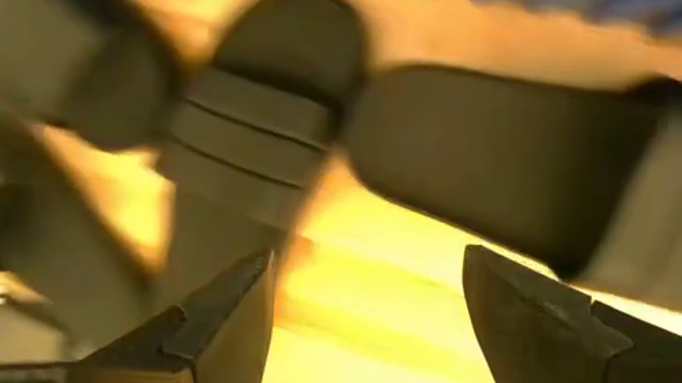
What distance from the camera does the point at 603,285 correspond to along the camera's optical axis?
207 millimetres

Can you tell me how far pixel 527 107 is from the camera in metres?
0.245

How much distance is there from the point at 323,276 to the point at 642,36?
237mm

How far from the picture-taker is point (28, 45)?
0.296 metres

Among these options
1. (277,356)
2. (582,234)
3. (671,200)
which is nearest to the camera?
(671,200)

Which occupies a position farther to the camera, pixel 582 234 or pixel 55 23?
pixel 55 23

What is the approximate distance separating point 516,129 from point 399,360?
17.2 cm

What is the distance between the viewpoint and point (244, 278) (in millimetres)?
84

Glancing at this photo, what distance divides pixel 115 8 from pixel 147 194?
0.134 meters

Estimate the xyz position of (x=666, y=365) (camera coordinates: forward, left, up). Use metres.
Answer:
(0.057, -0.041, -0.022)

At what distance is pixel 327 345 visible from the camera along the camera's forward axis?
0.322 metres

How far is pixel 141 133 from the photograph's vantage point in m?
0.319

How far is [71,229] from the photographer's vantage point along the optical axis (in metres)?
0.345

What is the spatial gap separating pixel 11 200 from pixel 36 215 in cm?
2.0

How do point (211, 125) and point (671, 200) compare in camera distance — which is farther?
point (211, 125)

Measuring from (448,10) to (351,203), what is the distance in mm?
132

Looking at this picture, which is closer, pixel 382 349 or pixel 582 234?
pixel 582 234

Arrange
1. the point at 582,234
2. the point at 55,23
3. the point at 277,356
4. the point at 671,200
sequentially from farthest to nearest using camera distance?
the point at 277,356
the point at 55,23
the point at 582,234
the point at 671,200

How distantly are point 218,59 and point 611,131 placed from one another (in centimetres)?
23.8

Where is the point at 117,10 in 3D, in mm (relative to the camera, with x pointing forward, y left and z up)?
(296, 151, 122)

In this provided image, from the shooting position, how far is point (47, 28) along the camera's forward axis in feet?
0.947

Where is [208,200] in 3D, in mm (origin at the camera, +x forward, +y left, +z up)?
(297, 88, -6)

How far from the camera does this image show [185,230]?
1.033 ft
